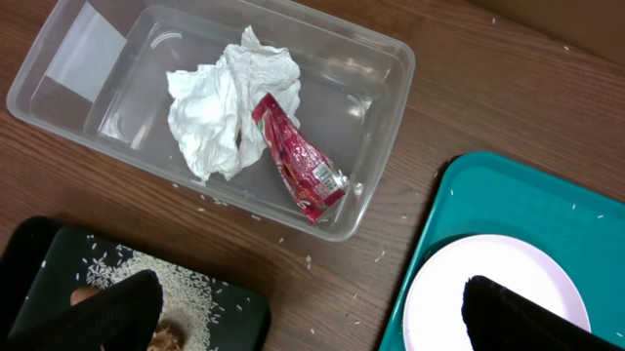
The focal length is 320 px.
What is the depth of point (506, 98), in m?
0.385
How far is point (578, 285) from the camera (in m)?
0.346
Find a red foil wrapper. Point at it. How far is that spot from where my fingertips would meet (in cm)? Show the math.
Where the fingertips would meet: pixel (310, 288), depth: about 9.5 cm
Red foil wrapper: pixel (315, 183), depth: about 34.3 cm
Forward = object depth - fingertip depth = 34.3 - 9.5 = 24.8 cm
Right of the fingertips: about 0.3 cm
Down from the fingertips: about -2.6 cm
Straight-line distance = sqrt(forward^2 + right^2 + down^2) = sqrt(24.8^2 + 0.3^2 + (-2.6)^2) = 24.9 cm
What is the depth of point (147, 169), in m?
0.349
